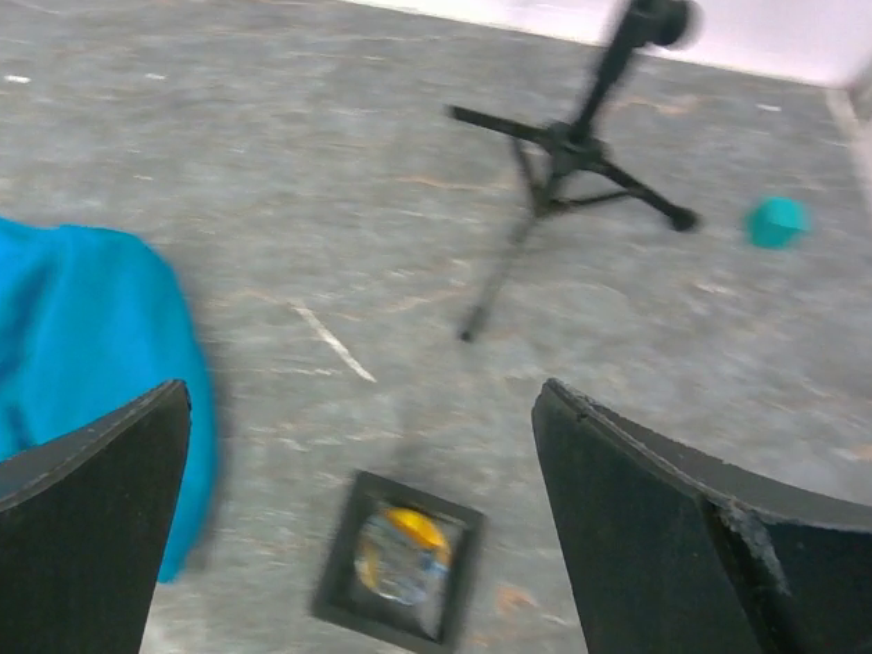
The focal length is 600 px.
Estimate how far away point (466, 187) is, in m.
0.42
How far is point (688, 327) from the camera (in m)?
0.38
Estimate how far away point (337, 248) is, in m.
0.38
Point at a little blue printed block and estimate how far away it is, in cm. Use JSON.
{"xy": [775, 223], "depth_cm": 39.3}
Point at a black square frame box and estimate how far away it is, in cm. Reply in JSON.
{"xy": [338, 611], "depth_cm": 28.4}
